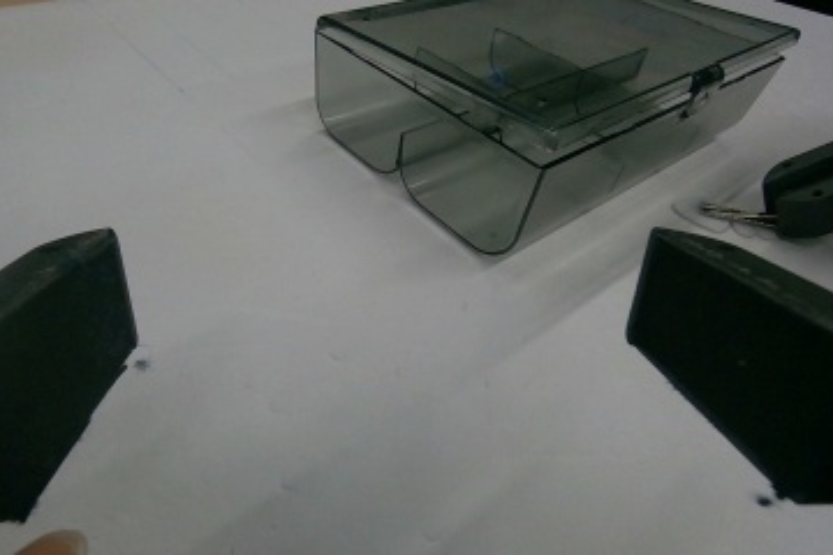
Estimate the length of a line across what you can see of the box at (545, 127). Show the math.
Real size: about 19.7 cm
Edge pixels: (327, 127), (730, 127)
Apparent size = 730 - 327 = 403 px
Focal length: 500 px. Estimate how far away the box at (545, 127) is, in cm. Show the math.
Distance from the camera = focal length * real size / apparent size = 500 * 19.7 / 403 = 24.4 cm
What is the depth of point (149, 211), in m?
0.19
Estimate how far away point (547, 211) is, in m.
0.17
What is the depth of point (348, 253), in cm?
18.5
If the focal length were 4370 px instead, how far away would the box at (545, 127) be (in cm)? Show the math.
Distance from the camera = focal length * real size / apparent size = 4370 * 19.7 / 403 = 213.6 cm
